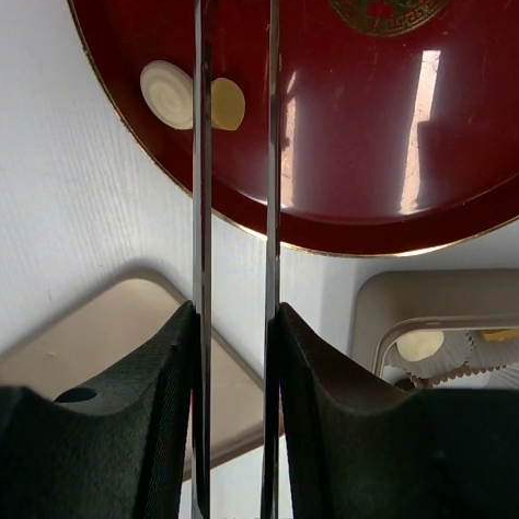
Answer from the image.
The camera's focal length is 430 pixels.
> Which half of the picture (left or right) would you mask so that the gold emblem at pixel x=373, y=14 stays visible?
left
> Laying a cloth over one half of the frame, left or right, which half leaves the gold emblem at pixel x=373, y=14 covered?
right
